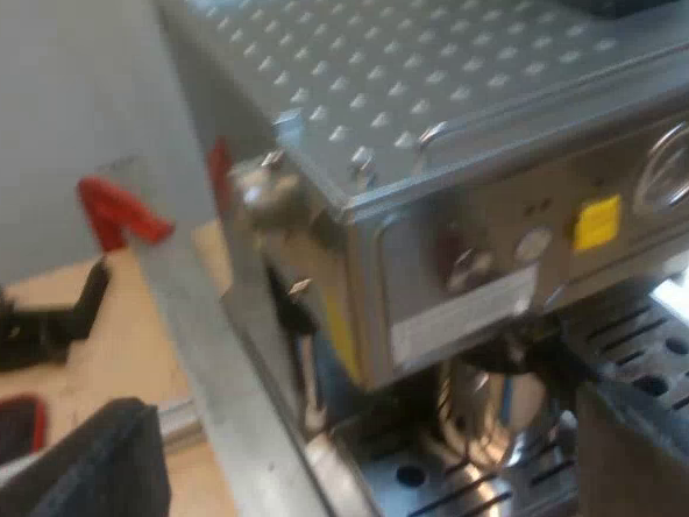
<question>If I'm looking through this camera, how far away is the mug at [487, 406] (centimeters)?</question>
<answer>approximately 42.2 cm</answer>
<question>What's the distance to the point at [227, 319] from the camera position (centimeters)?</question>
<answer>approximately 57.7 cm</answer>
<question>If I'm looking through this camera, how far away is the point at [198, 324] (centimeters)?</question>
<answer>approximately 57.7 cm</answer>
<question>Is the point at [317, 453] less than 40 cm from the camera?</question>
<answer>no</answer>
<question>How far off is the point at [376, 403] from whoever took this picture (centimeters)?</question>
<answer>approximately 48.8 cm</answer>
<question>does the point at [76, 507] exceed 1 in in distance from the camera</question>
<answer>yes</answer>
